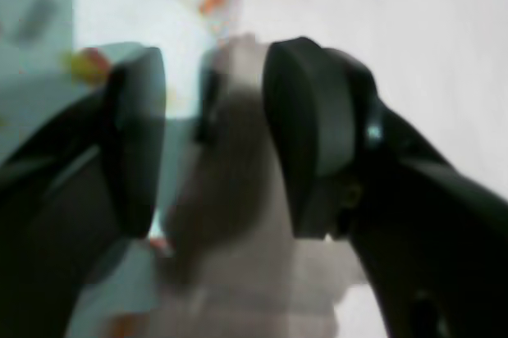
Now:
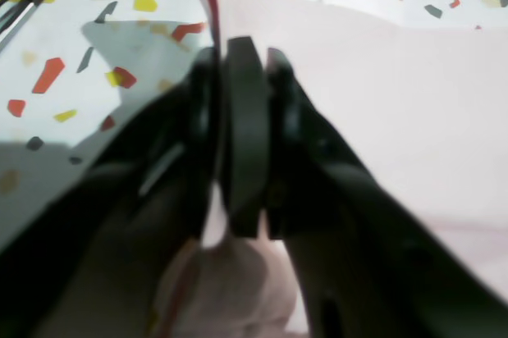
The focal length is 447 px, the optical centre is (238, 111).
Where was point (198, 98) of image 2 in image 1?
on the gripper
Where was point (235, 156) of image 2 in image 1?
on the gripper
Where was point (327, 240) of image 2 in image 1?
on the gripper
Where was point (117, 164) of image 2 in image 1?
on the gripper
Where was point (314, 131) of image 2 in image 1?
on the gripper
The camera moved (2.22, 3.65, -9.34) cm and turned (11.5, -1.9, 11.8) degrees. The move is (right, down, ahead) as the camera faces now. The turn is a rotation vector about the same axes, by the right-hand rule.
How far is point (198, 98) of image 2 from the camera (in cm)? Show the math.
In image 1: it moves with the camera, so can't triangulate
Depth by eye ≈ 9.3 cm
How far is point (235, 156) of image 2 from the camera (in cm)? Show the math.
In image 1: it moves with the camera, so can't triangulate
Depth by eye ≈ 8.7 cm
